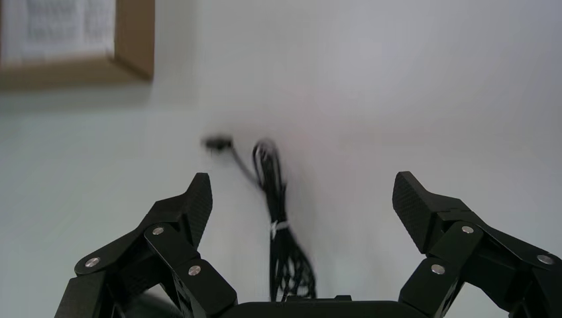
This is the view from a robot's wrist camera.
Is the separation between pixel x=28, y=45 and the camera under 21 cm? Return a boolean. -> false
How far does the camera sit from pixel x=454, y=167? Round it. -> 23 cm
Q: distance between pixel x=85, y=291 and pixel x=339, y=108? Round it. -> 22 cm
